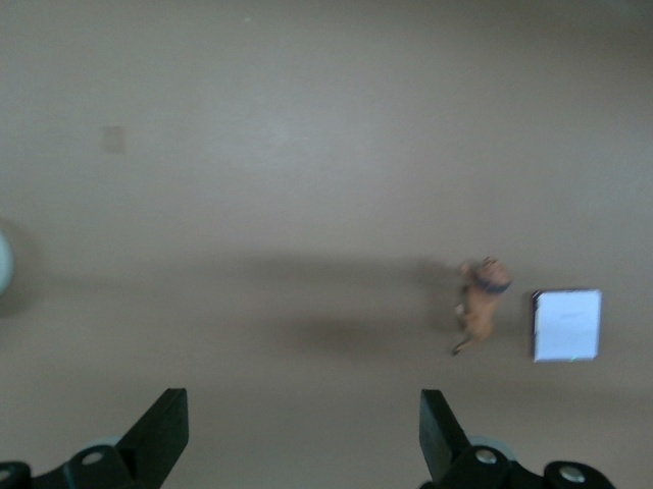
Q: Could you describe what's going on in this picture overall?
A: The camera looks at a plain, greyish-beige surface with soft shadows across it. Two black gripper fingers reach in from the bottom, and a few items sit apart from each other: a small tan animal-like figure, a pale rectangular object with a dark edge, and part of a pale rounded thing at the left edge.
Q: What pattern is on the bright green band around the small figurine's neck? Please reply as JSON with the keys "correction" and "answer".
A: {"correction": "The band around the figurine's neck is dark bluish, not bright green.", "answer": "No clear pattern can be made out on it."}
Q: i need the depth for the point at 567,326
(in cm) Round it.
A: 47 cm
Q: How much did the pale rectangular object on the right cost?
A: Can't tell from the photo.
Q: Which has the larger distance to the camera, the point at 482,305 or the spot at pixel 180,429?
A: the point at 482,305
